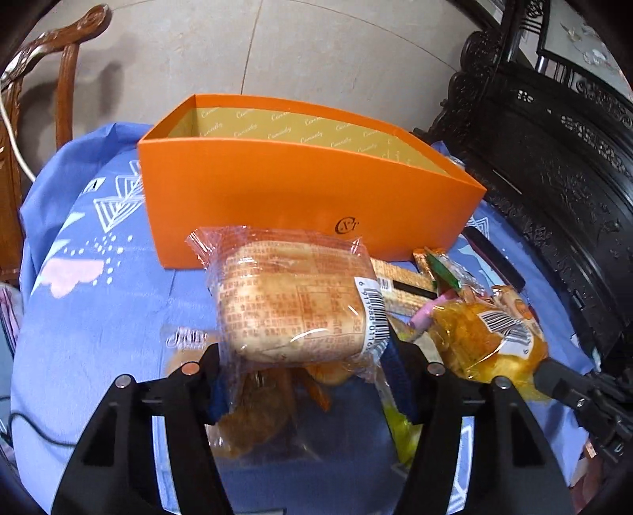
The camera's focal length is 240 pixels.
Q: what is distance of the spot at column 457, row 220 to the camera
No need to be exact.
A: 25 cm, roughly.
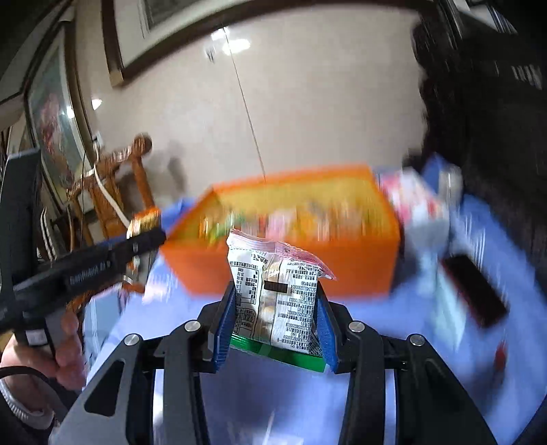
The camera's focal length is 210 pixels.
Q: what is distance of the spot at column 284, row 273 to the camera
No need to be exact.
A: 11 cm, roughly.
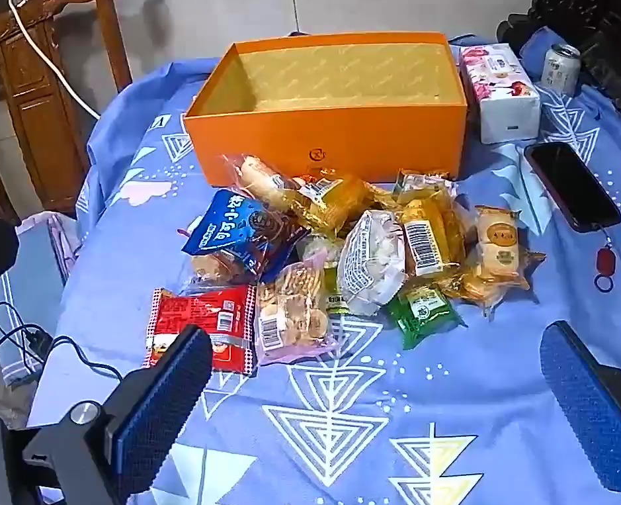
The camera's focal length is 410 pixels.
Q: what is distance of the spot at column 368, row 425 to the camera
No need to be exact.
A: 33 cm, roughly.
